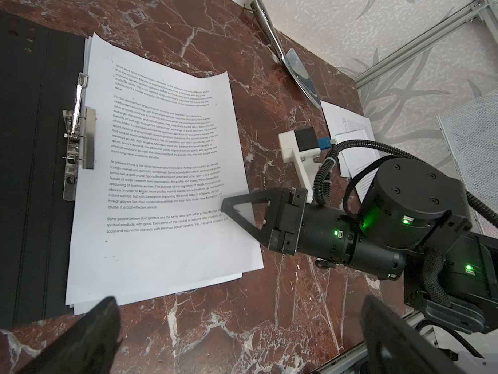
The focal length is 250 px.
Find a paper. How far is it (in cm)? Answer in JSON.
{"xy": [155, 240], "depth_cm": 30.3}
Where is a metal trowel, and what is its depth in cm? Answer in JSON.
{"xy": [291, 60], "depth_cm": 61.7}
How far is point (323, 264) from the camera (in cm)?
29.9
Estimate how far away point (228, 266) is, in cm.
35.5
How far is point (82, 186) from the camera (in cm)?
27.3
